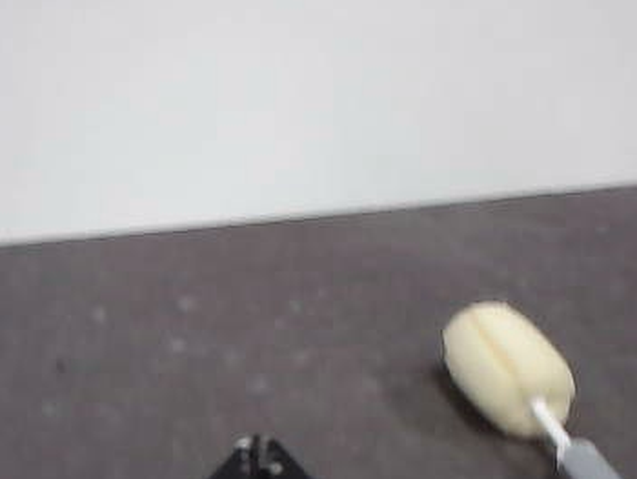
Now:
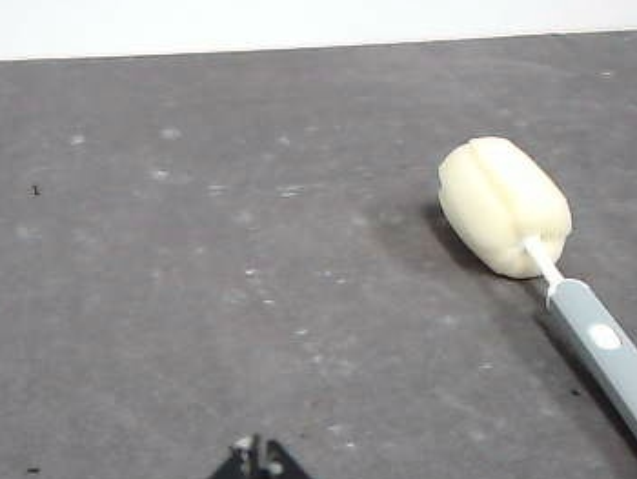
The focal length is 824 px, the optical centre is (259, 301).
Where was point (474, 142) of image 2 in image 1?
[474, 307]
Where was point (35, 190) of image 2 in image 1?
[60, 367]
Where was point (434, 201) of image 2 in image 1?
[440, 364]
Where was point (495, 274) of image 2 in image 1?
[505, 436]
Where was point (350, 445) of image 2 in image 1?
out of view
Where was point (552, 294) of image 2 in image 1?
[561, 456]
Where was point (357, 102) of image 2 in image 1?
[363, 267]
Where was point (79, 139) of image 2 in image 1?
[101, 314]
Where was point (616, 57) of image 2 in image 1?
[607, 213]
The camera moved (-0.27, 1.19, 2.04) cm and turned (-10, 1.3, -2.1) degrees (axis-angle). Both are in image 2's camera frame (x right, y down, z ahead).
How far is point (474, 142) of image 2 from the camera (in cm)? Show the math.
Same point in image 1: (474, 307)
Lens distortion: small
Without the rotation = (474, 307) rotated by (10, -1.3, 2.1) degrees = (459, 170)
Parallax in y = 170 − 142 = 28 px
Pixels from centre = 170 − 301 = -131 px
Depth = (focal length × move down − pixels from centre × move ahead) ÷ parallax = (824 × 1.19 − (-131) × 2.04) ÷ 28 = (980.56 − (-267.24)) ÷ 28 = 1247.8 ÷ 28 = 44.6 cm
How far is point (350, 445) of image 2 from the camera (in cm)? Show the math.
Same point in image 1: out of view, so can't triangulate
Estimated depth ≈ 30.8 cm
